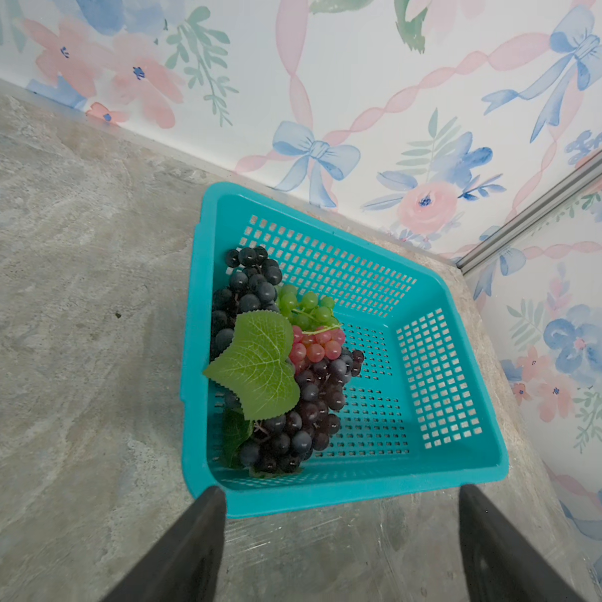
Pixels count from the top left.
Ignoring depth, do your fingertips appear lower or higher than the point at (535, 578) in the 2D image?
Higher.
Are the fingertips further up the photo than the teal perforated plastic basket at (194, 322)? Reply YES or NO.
NO.
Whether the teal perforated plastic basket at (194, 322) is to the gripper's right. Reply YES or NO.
NO
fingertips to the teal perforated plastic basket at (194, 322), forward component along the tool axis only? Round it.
14 centimetres.
